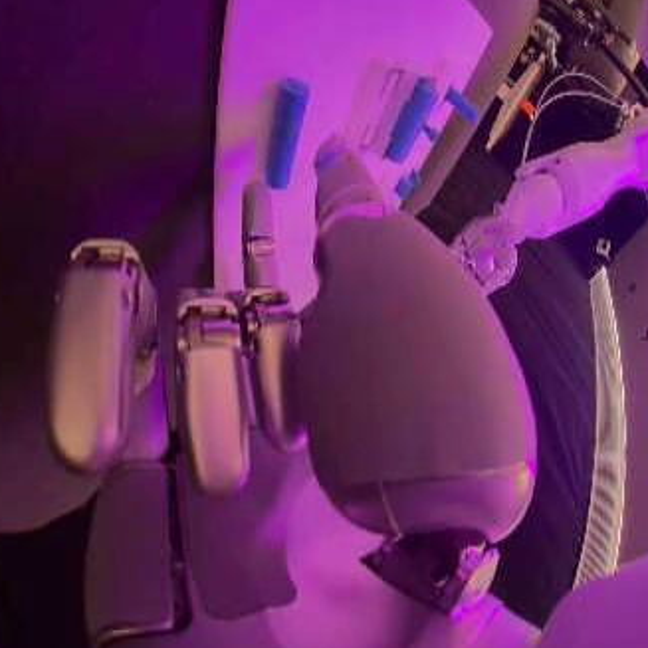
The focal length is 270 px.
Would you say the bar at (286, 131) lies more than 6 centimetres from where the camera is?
yes
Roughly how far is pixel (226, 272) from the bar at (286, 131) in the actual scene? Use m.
The distance is about 0.100 metres.
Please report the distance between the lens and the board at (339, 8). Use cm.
Close to 9.2 centimetres.
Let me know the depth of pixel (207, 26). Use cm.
It's roughly 6.4 centimetres from the lens.
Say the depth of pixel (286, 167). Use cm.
About 13.1 centimetres from the camera.
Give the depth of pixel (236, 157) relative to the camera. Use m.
Close to 0.119 metres.
